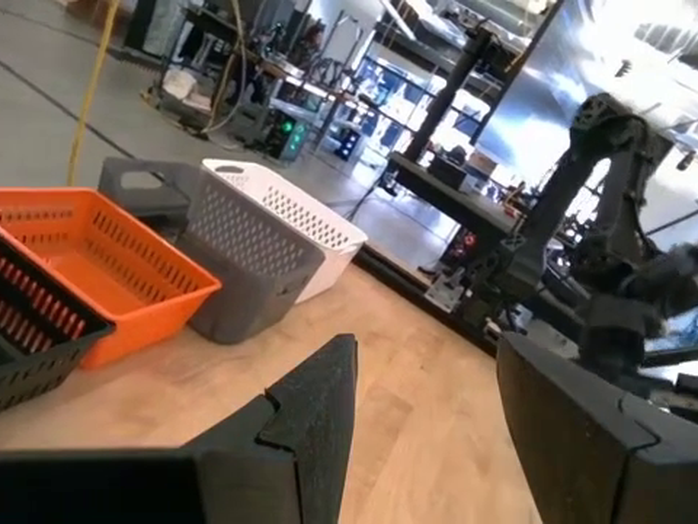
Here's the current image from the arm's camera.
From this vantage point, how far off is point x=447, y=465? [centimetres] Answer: 42.5
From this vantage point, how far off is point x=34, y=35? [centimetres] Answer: 446.9
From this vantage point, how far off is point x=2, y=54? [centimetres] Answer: 356.1
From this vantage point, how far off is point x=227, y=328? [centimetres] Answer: 41.2
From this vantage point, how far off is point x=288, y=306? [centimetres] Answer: 48.8
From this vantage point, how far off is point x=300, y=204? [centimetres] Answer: 67.2
